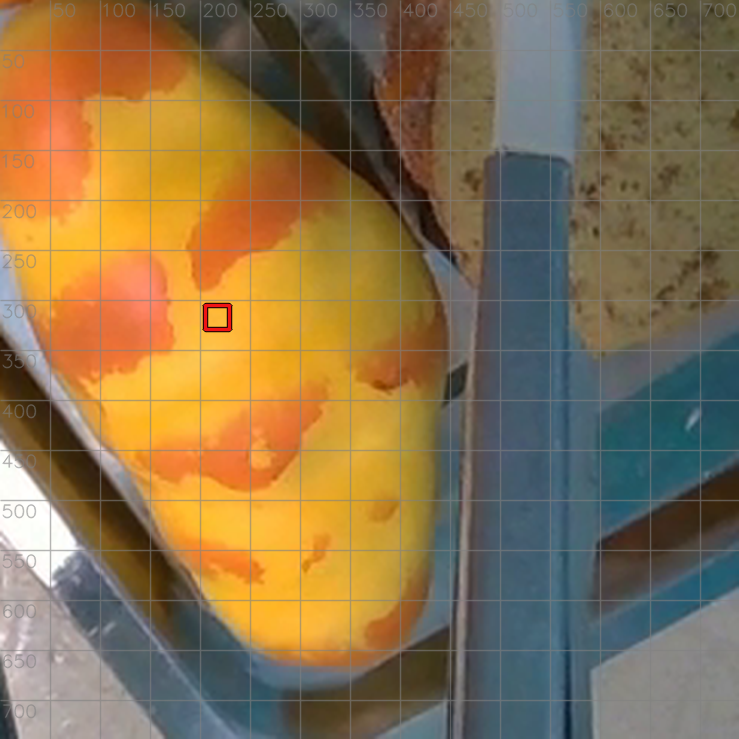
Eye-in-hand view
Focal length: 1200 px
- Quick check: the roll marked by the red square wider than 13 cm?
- No.
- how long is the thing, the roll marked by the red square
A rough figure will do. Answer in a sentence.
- In the real world, the longest dimension of the roll marked by the red square is about 12 cm.
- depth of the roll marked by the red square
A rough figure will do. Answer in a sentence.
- Looking through the camera, the roll marked by the red square is about 17 cm away.
